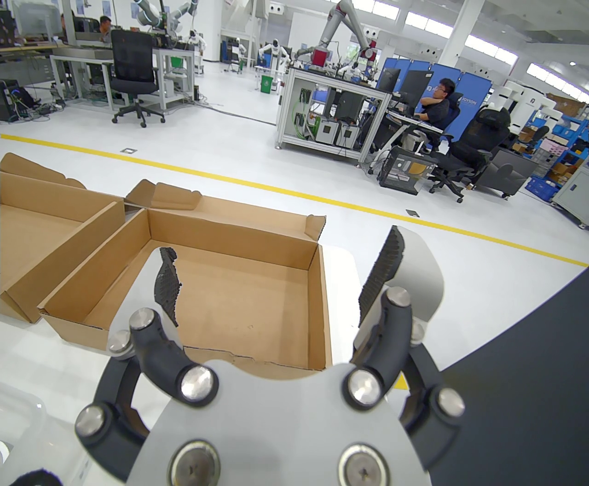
Range to pixel column 285, row 119 (m)? Format: JSON
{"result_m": 2.55}

From the viewpoint of this shot, is pixel column 204, row 391 under 0.1 metres away? Format: JSON
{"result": true}

Which is nearer to the camera, would you say: pixel column 148, row 124 or pixel column 264, row 28? Format: JSON
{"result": "pixel column 148, row 124"}

Report the depth value at pixel column 519, row 300. [m] Format: JSON
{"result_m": 1.50}

Which has the larger distance to the camera, pixel column 494, row 135 or pixel column 139, row 27? Format: JSON
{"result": "pixel column 139, row 27"}

